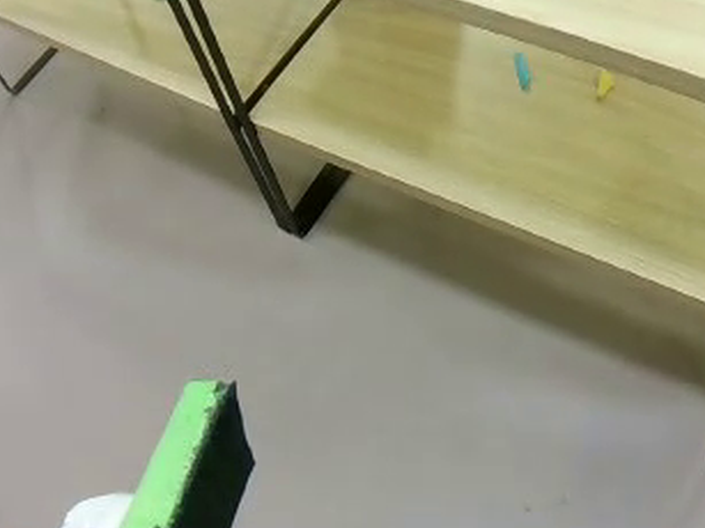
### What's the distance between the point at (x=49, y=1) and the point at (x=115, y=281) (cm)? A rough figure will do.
26cm

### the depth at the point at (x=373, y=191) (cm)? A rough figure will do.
73cm

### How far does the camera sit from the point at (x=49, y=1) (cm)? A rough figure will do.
70cm

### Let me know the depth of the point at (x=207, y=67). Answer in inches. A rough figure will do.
21in

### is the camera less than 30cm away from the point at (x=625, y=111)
no

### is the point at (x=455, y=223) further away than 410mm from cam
yes

